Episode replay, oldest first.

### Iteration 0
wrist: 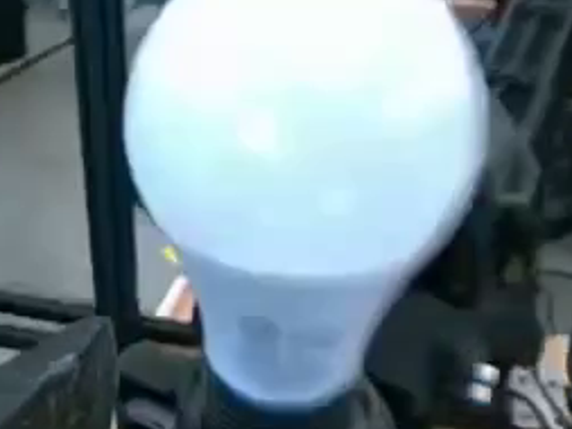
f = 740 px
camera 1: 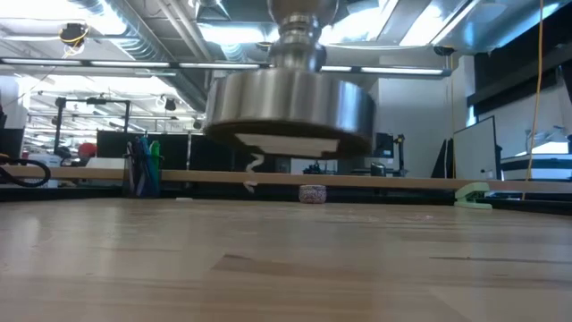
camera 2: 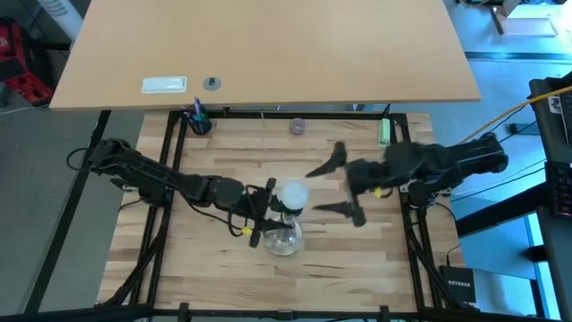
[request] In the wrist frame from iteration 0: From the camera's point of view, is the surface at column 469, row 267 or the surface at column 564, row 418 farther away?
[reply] The surface at column 564, row 418, by depth.
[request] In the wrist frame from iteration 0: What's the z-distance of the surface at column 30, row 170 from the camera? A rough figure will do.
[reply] Somewhere near 278 centimetres.

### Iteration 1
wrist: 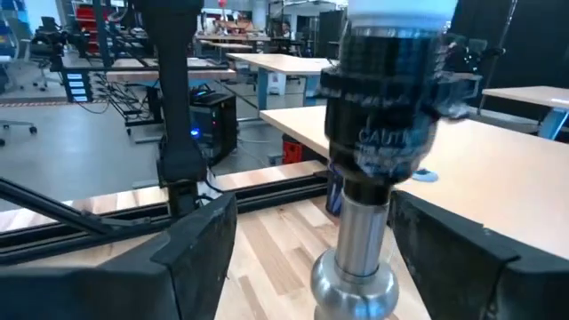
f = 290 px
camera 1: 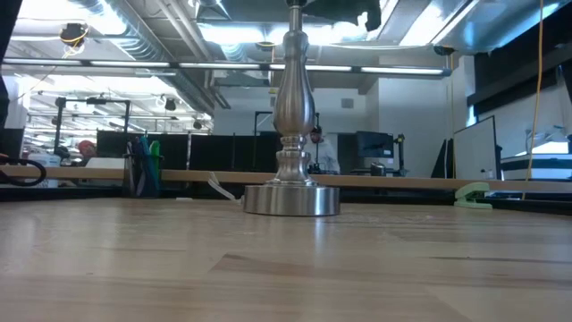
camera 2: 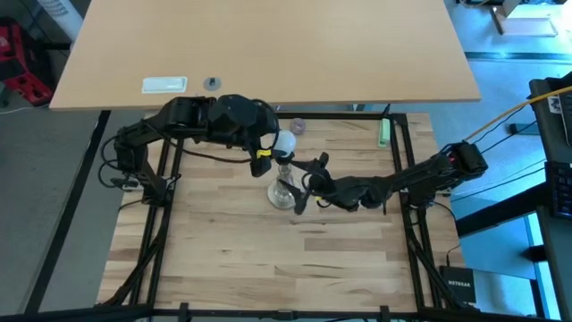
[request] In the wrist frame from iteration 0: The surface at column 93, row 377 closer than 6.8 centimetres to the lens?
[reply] Nope
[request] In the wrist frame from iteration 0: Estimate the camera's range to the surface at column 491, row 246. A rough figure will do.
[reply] 27 centimetres.
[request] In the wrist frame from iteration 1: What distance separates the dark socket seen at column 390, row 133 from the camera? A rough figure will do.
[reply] It's about 9 centimetres away.
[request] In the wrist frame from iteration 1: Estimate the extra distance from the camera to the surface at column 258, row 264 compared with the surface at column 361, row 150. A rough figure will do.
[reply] About 37 centimetres.
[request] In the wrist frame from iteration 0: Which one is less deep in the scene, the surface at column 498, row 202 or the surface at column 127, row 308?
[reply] The surface at column 498, row 202.
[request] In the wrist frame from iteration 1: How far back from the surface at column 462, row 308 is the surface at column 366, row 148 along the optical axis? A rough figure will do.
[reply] By about 3 centimetres.
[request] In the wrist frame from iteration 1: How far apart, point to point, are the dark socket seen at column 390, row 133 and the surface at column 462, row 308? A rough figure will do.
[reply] Straight line: 5 centimetres.
